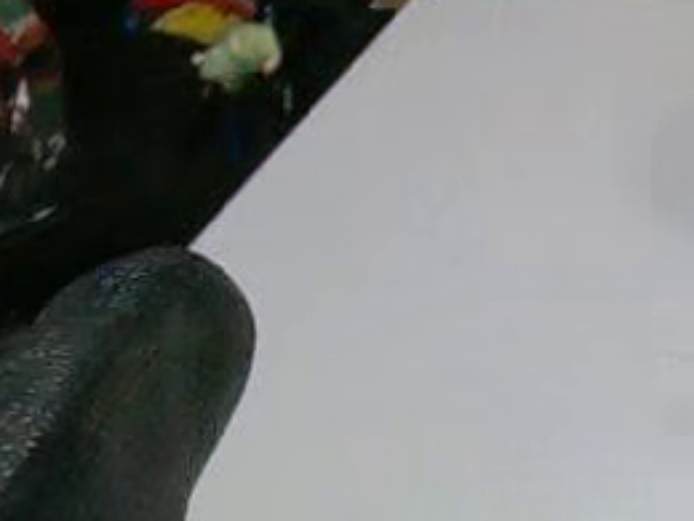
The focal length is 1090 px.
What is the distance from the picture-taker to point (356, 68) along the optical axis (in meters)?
0.60

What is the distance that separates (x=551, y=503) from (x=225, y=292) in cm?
21.0

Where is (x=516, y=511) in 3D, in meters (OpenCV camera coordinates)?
(0.046, 0.067, 0.292)

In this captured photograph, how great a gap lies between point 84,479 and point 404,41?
56.8 centimetres

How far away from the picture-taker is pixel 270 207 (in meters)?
0.48

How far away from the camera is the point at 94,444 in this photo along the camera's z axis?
7.3 centimetres

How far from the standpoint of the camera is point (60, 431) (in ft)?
0.23

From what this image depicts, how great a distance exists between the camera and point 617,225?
0.40m

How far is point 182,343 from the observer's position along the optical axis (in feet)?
0.30

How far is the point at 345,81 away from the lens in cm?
58.9

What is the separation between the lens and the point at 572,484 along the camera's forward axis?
0.29 m

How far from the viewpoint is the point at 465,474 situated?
30.9cm

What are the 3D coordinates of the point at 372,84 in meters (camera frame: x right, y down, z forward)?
(0.014, -0.093, 0.576)

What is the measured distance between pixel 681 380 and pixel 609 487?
1.82 inches

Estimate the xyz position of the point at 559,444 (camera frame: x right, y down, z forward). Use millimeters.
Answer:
(61, 53, 309)
